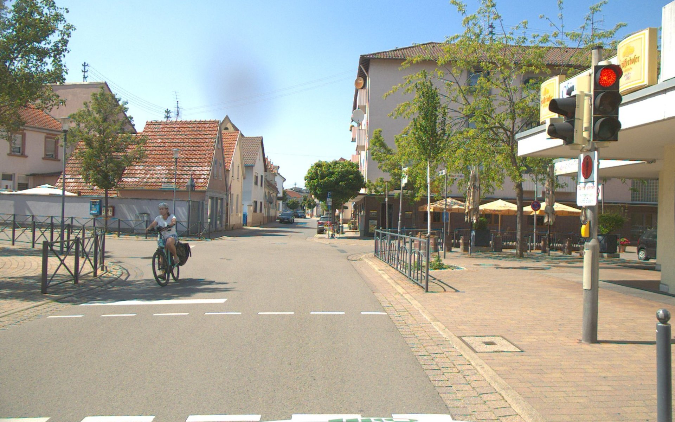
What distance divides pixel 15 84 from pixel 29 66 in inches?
78.1

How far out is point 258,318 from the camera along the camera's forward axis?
7829 millimetres

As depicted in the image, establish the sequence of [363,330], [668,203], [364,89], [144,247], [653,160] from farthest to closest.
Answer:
[364,89], [144,247], [653,160], [668,203], [363,330]

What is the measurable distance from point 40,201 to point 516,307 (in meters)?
34.3

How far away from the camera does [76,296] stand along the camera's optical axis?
407 inches

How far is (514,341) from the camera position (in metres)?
6.49

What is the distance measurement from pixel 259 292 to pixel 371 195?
96.6 ft

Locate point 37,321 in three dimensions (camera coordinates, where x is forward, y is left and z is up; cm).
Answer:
(790, 425, -151)

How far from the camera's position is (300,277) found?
44.5ft

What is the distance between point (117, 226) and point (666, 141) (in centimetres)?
3078

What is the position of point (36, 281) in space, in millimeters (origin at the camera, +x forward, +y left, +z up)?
(12128, 6560, -1508)

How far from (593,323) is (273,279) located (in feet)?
24.6

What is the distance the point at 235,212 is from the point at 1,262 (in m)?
31.4

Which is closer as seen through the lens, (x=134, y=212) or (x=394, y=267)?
(x=394, y=267)

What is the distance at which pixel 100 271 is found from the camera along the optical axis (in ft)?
48.4

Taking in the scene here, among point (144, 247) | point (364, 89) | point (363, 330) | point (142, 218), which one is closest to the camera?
point (363, 330)

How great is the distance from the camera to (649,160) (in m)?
13.1

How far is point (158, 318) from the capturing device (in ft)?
26.1

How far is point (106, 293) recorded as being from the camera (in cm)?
1112

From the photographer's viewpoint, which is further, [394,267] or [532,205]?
[532,205]

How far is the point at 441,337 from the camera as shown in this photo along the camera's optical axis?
6854 mm

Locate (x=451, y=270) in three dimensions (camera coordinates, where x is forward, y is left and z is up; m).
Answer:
(14.39, -2.76, -1.53)

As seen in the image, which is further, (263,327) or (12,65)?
(12,65)
